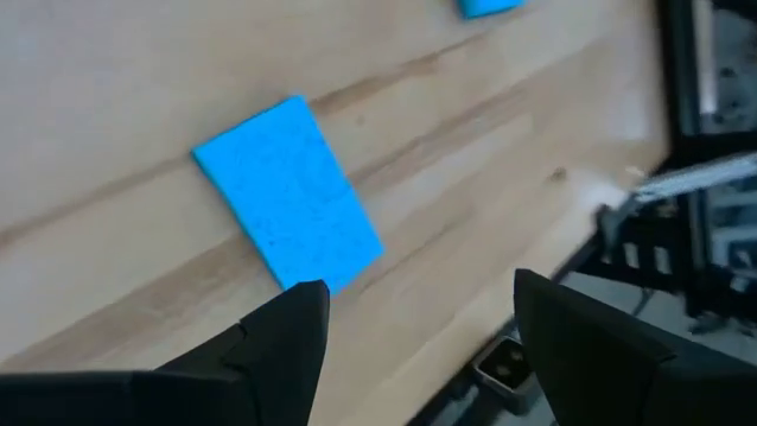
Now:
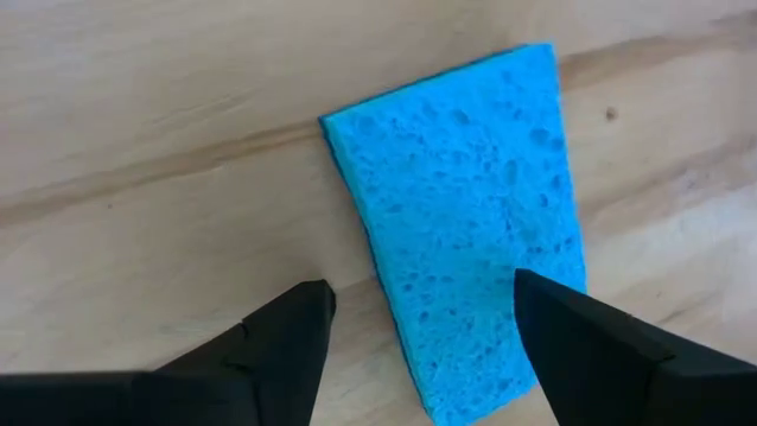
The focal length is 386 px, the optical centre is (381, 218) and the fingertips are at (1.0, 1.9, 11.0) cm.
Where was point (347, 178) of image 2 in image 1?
[213, 182]
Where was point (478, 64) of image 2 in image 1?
[266, 112]
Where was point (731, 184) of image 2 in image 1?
[452, 147]
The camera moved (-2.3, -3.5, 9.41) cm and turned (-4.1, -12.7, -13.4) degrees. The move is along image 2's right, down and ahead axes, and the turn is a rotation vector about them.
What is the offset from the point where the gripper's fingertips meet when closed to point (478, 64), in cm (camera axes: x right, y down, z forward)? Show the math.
In image 1: (266, 112)
Lens distortion: small
With the camera's turn undone = (266, 112) rotated by (4.1, 12.7, 13.4) degrees = (383, 72)
Parallax in x = 383 − 478 = -95 px
Pixels from centre = 383 − 381 = 2 px
Depth = (focal length × move right − pixels from centre × move ahead) ÷ parallax = (386 × (-2.3) − 2 × 9.41) ÷ (-95) = (-887.8 − 18.82) ÷ (-95) = -906.62 ÷ (-95) = 9.5 cm
Right of the camera = (x − centre x) × depth ÷ focal length = (478 − 381) × 9.5 ÷ 386 = 2.4 cm
Down from the camera = (y − centre y) × depth ÷ focal length = (64 − 218) × 9.5 ÷ 386 = -3.8 cm
Offset = (right, down, depth) − fingertips = (2.4, -3.8, 9.5) − (1.0, 1.9, 11.0) = (1.4, -5.7, -1.5) cm
If I closed now, would that point be between the fingertips? no
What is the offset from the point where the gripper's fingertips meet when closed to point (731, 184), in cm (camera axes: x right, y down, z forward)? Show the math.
In image 1: (452, 147)
Lens distortion: small
With the camera's turn undone = (452, 147) rotated by (4.1, 12.7, 13.4) degrees = (567, 142)
Parallax in x = 567 − 731 = -164 px
Pixels from centre = 567 − 381 = 186 px
Depth = (focal length × move right − pixels from centre × move ahead) ÷ parallax = (386 × (-2.3) − 186 × 9.41) ÷ (-164) = (-887.8 − 1750.26) ÷ (-164) = -2638.06 ÷ (-164) = 16.1 cm
Right of the camera ≈ 14.8 cm
Down from the camera ≈ -1.4 cm
Offset = (right, down, depth) − fingertips = (14.8, -1.4, 16.1) − (1.0, 1.9, 11.0) = (13.8, -3.3, 5.1) cm
If I closed now, would that point be between the fingertips? no
